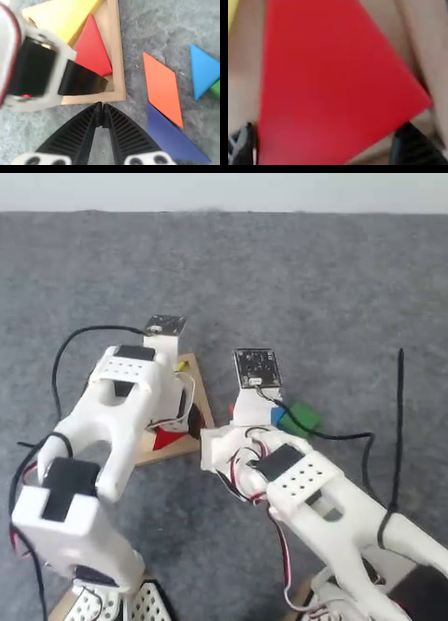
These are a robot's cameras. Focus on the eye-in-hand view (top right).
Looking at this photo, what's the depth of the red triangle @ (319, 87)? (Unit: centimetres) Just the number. 10.5
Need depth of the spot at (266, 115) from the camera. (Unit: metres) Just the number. 0.108
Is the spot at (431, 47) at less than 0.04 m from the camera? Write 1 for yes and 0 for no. 0
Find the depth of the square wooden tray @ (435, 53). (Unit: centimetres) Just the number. 10.9
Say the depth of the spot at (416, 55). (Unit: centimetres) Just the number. 11.0
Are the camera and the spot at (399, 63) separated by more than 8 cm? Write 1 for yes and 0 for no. 1
